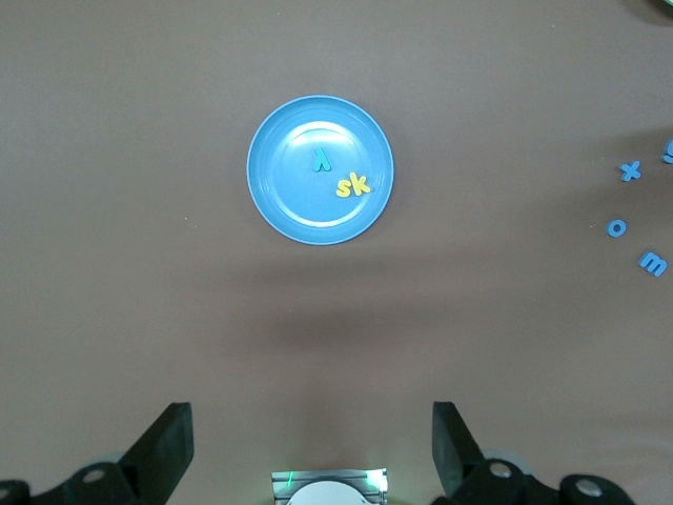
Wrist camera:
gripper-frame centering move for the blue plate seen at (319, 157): left 1.9 centimeters, up 16.4 centimeters
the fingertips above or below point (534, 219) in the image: below
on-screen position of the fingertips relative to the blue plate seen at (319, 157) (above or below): below
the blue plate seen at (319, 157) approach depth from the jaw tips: 40.9 centimeters
